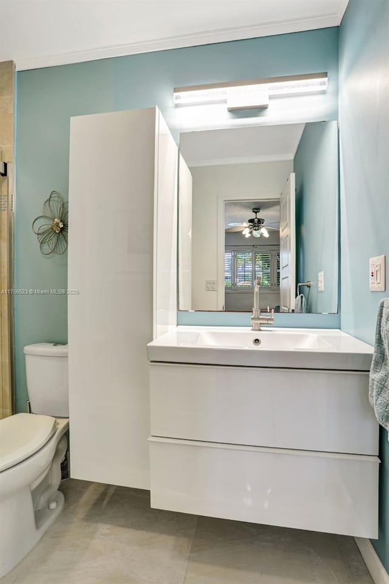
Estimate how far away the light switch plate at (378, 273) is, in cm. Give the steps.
Endpoints: (377, 256), (377, 292)
Actual size ~ 12.7 cm
Size in pixels = 292 - 256 = 36 px
Focal length ~ 310 px
Depth = focal length * actual size / size in pixels = 310 * 12.7 / 36 = 109.4 cm
